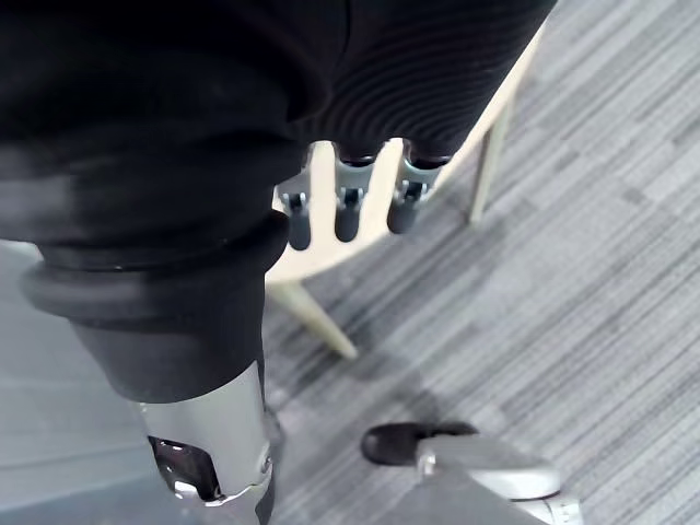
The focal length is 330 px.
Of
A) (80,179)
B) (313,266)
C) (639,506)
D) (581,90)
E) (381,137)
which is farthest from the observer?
(581,90)

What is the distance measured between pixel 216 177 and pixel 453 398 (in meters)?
0.582

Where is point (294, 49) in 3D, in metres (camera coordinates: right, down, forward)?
(-0.006, -0.029, 0.042)

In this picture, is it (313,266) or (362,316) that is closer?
(313,266)

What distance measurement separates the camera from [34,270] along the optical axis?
5.3 centimetres

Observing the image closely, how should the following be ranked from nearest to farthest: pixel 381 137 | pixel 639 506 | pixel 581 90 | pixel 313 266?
1. pixel 381 137
2. pixel 313 266
3. pixel 639 506
4. pixel 581 90

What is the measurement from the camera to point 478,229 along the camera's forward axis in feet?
1.998

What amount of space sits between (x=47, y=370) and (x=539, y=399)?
0.637 metres

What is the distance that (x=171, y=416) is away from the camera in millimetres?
69

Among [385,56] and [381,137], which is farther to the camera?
[381,137]

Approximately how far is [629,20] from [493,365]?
2.447ft

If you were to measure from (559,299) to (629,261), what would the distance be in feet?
0.409

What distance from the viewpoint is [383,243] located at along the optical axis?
64.9 centimetres

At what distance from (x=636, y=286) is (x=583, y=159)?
9.40 inches

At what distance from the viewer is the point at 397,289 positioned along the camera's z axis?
2.024 ft

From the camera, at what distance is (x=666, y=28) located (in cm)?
61.9

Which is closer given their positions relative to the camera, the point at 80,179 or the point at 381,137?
the point at 80,179

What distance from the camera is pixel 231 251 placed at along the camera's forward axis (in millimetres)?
56

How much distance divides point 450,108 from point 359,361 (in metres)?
0.569

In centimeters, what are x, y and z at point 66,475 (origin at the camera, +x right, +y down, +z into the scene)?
(-22.2, 16.1, 26.5)

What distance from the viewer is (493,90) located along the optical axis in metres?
0.061

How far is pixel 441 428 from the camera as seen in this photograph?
53.9cm

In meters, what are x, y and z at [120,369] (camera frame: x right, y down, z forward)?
(-0.041, 0.017, 0.063)
